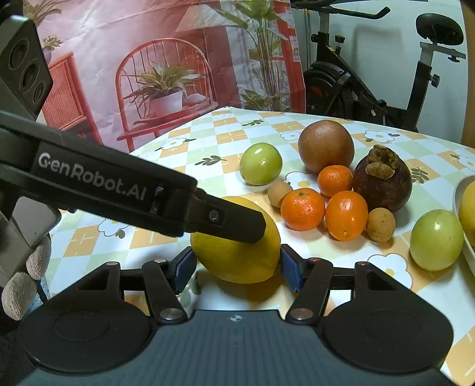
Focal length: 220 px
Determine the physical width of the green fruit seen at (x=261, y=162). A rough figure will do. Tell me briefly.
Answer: Something like 4 cm.
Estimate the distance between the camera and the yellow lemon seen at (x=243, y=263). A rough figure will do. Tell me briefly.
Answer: Estimated at 11 cm.
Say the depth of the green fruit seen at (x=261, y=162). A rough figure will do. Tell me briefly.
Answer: Looks like 21 cm.
